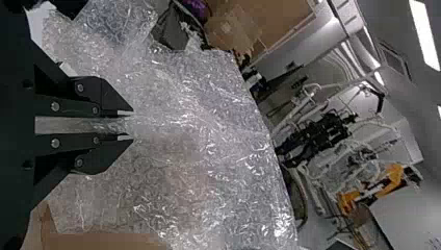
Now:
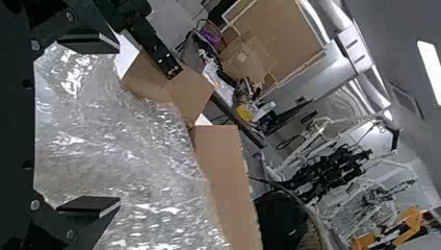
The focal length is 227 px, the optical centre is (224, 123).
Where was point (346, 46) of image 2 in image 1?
[337, 7]
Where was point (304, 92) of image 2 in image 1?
[294, 57]
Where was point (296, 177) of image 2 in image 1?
[286, 143]
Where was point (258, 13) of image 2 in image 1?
out of view
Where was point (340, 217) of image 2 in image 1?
[328, 176]
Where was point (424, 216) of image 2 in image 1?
[405, 170]
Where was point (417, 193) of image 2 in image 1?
[401, 150]
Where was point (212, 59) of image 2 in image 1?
[196, 33]
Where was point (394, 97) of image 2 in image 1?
[384, 58]
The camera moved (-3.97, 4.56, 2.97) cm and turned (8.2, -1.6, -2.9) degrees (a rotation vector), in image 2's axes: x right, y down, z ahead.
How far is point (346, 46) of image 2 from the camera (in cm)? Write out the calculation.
Match in image 1: (337, 7)
Lens distortion: small
With the camera's turn undone = (337, 7) rotated by (-8.2, 1.6, 2.9) degrees = (343, 50)
Disparity in y = 50 - 46 = 4 px, too small to triangulate
Depth ≈ 392.7 cm
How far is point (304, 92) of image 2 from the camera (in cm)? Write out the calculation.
Match in image 1: (294, 57)
Lens distortion: small
With the camera's turn undone = (294, 57) rotated by (-8.2, 1.6, 2.9) degrees = (301, 94)
Disparity in x = 301 - 304 = -3 px, too small to triangulate
Depth ≈ 515.7 cm
